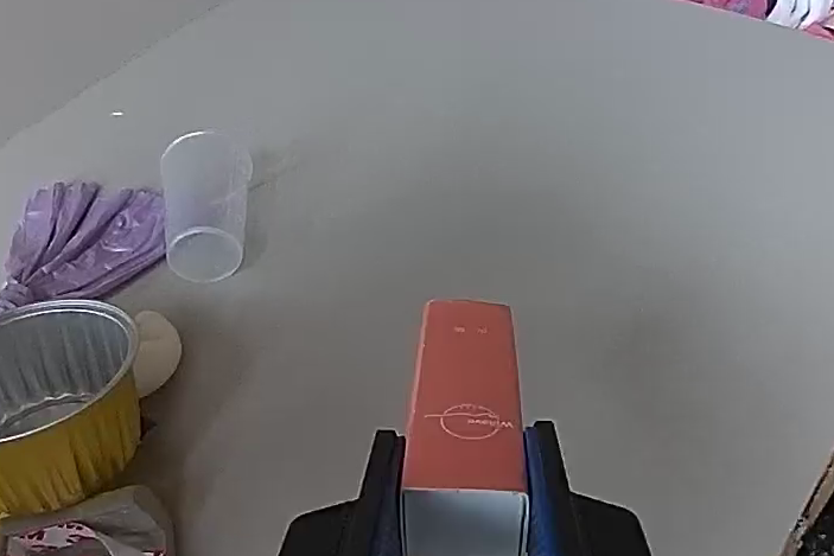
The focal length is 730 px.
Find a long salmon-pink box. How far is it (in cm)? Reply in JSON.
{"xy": [464, 464], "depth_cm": 11.1}
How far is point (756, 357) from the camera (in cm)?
23.3
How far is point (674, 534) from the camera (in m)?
0.195
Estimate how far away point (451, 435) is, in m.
0.116
